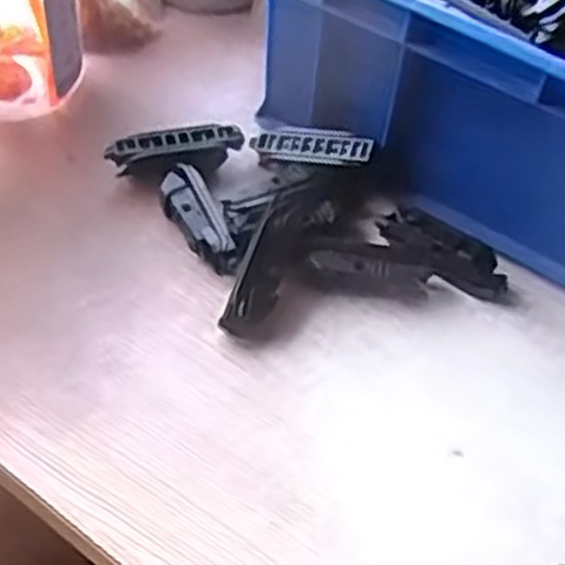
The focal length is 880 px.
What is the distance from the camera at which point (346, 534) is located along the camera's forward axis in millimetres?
396

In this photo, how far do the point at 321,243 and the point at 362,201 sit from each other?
0.168 ft

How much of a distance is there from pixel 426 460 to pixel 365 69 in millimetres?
210

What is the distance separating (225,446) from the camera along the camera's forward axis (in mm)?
416

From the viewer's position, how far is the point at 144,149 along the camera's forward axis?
514 mm

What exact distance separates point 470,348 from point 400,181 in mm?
110

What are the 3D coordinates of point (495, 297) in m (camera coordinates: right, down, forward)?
(0.116, 0.009, 0.490)

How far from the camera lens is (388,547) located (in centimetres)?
39.6

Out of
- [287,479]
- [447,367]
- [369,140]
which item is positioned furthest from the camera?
[369,140]

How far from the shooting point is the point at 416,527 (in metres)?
0.404

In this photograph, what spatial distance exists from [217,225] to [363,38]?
0.404ft

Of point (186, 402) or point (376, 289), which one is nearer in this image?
point (186, 402)

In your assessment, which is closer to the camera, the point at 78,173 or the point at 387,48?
the point at 387,48

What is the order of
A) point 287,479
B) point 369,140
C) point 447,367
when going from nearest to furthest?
1. point 287,479
2. point 447,367
3. point 369,140

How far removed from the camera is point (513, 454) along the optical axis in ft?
1.406

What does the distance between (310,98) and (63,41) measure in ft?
0.491

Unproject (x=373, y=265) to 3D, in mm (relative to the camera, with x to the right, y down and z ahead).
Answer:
(48, -8, 478)

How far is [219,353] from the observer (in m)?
0.451

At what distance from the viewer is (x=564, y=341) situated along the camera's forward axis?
1.556ft

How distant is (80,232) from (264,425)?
0.163m

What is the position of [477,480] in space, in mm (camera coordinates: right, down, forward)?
(92, 94, 420)

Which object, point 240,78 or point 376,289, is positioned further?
point 240,78

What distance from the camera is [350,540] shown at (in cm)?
39.4
